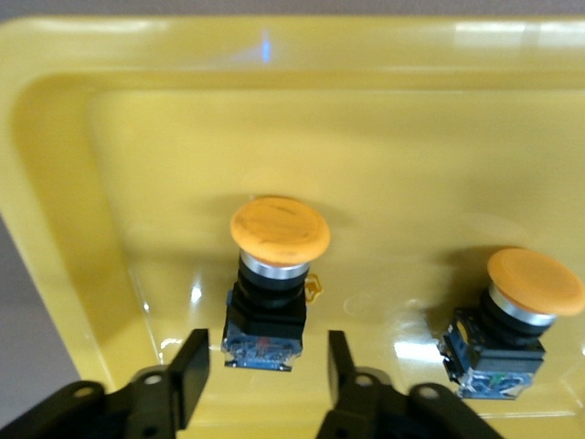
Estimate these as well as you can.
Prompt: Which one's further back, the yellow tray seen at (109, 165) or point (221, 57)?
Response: The yellow tray seen at (109, 165)

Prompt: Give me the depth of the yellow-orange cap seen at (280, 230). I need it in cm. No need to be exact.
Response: Approximately 14 centimeters

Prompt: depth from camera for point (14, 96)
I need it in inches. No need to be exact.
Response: Approximately 4 inches

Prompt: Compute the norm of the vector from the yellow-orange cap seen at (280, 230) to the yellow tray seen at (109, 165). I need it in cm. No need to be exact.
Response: Approximately 8 centimeters

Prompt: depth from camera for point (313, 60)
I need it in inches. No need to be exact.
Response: Approximately 4 inches

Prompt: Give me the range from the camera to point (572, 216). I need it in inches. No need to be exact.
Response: Approximately 7 inches

